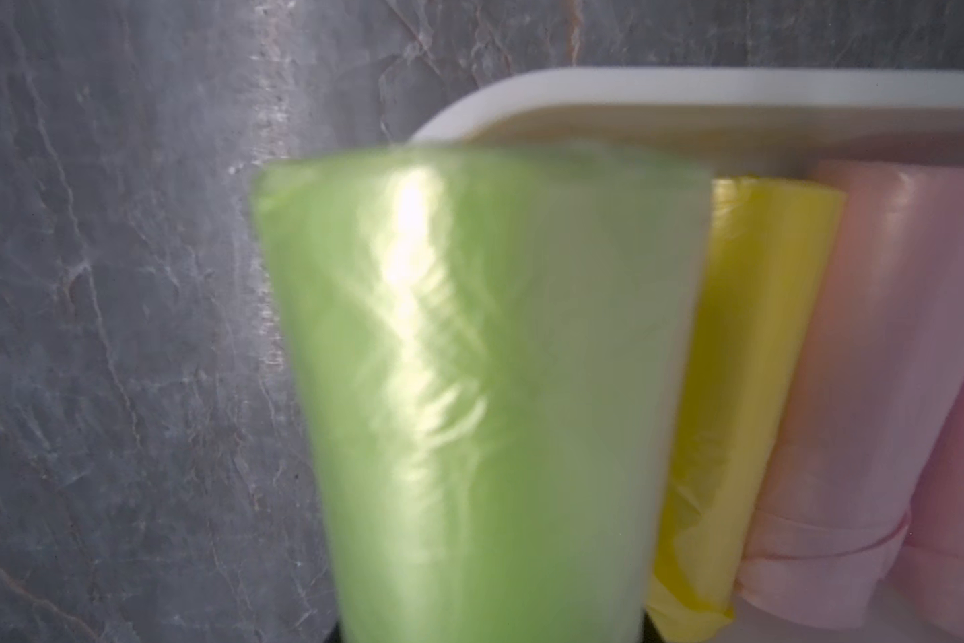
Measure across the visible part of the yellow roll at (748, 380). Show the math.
True size ≈ 12.2 cm
Opposite edges: (707, 637), (781, 179)
Size in pixels = √((781 - 707)² + (637 - 179)²) = 464 px
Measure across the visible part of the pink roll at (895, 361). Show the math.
True size ≈ 12.2 cm
Opposite edges: (846, 627), (932, 167)
Size in pixels = √((932 - 846)² + (627 - 167)²) = 468 px
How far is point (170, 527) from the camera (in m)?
0.20
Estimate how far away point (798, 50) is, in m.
0.14
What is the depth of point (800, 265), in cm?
10.3
